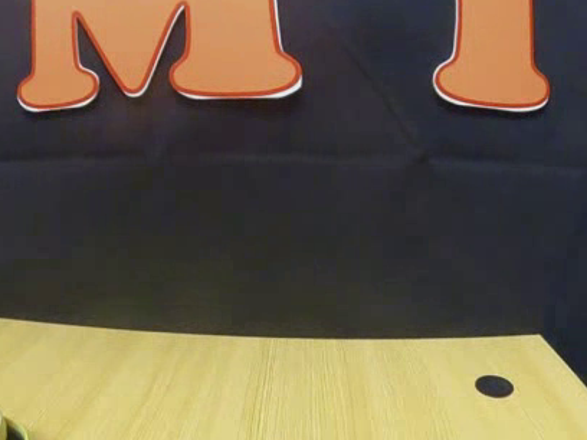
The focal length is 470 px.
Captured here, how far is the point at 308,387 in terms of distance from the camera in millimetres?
552

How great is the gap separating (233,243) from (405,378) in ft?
1.001

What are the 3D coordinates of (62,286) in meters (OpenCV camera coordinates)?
(-0.346, 0.111, 0.632)

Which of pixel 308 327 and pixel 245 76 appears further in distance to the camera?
pixel 308 327

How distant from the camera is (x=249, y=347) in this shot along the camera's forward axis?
0.641m

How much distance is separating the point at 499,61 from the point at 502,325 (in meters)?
0.431

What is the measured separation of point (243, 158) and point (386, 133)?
0.565 feet

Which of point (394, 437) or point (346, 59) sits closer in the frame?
point (394, 437)

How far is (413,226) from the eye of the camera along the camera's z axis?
0.585m

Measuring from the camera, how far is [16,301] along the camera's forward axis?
2.117 feet

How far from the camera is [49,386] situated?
509 mm

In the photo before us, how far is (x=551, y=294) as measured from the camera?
62.1 centimetres

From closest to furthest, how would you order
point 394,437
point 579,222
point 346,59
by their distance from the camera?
point 394,437 → point 346,59 → point 579,222

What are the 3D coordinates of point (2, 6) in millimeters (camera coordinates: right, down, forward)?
(-366, -336, 462)

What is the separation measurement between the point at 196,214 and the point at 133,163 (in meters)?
0.110

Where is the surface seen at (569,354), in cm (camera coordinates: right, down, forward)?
(48.4, 24.3, 66.6)

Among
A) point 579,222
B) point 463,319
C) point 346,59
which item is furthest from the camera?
point 463,319

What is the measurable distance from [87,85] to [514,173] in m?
0.544

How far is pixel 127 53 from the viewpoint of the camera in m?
0.491

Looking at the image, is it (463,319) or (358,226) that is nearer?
(358,226)

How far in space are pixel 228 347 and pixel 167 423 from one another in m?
0.188

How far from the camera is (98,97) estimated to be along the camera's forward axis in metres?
0.513

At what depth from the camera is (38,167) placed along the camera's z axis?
0.549m
